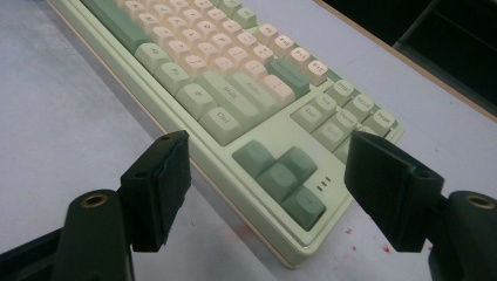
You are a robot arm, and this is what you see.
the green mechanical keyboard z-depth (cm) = 16.9
